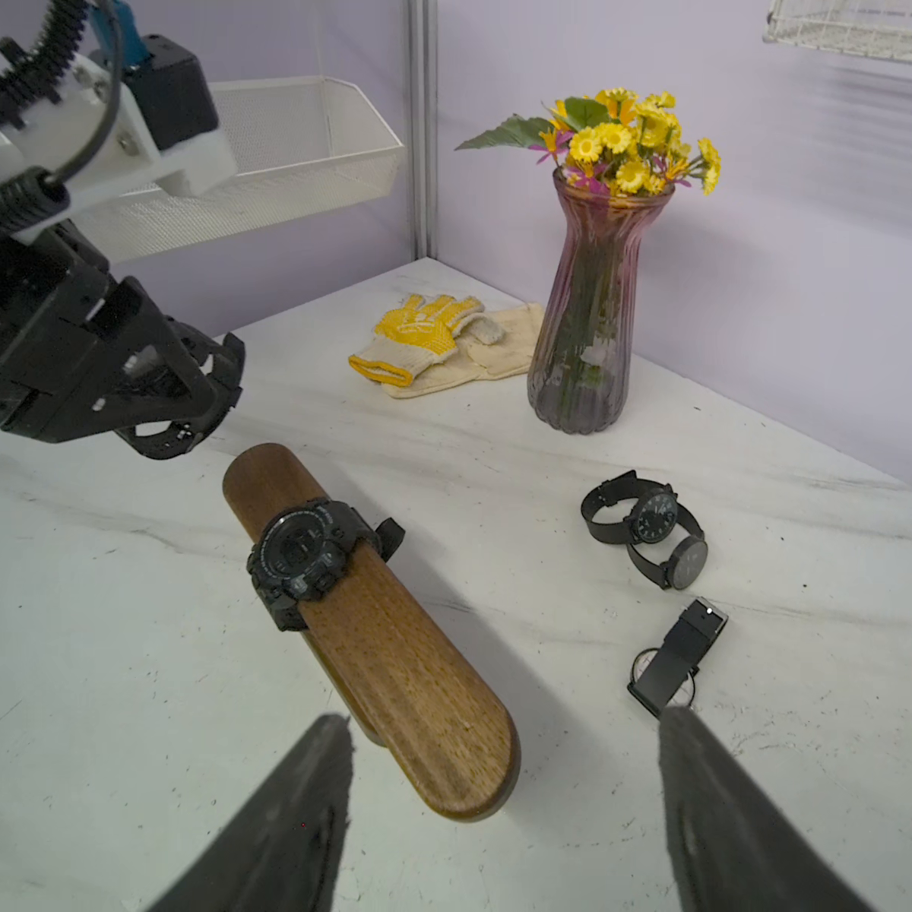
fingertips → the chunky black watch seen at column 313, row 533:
21.1 cm.
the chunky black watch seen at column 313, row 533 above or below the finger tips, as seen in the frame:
Above.
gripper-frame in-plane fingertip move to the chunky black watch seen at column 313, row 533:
10.3 cm left, then 7.7 cm down.
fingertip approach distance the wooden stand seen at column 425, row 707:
9.6 cm.
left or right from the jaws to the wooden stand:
Left.
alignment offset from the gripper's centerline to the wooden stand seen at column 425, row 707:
3.5 cm left, then 11.6 cm down.
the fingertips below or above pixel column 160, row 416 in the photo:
Below.
